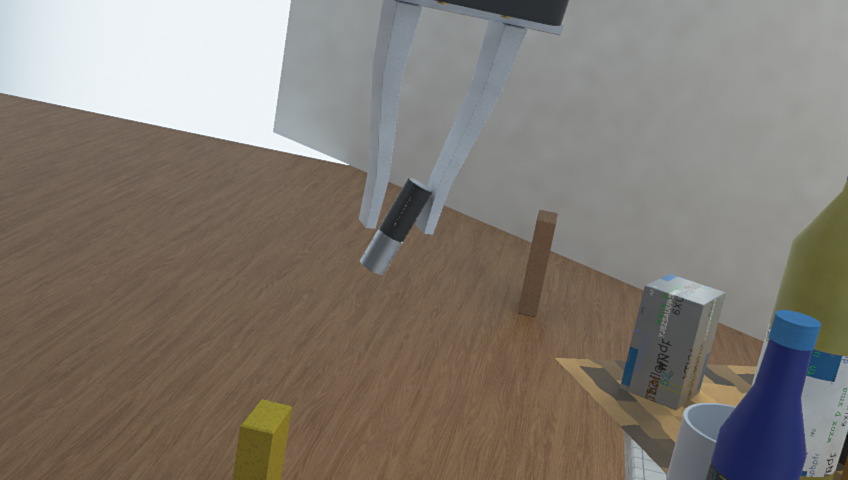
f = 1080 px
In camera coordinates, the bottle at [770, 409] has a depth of 0.73m.
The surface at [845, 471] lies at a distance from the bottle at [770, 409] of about 0.37m.
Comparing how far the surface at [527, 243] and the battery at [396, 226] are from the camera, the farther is the surface at [527, 243].
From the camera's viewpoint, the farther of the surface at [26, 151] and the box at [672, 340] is the surface at [26, 151].
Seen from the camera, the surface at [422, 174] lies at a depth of 5.25m.
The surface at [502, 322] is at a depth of 3.71m.
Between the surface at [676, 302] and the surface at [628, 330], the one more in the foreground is the surface at [676, 302].
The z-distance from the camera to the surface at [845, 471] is 1.03m.
